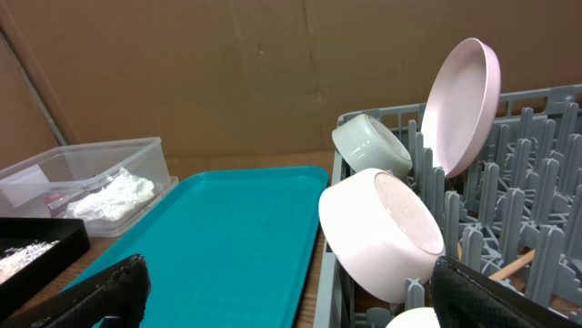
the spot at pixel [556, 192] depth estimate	36.1 cm.
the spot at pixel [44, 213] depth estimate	55.7 cm.
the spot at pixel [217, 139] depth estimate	72.9 cm.
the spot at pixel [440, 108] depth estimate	44.0 cm.
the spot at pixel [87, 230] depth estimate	49.7 cm.
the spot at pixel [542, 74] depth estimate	47.9 cm.
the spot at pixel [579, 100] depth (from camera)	45.4 cm.
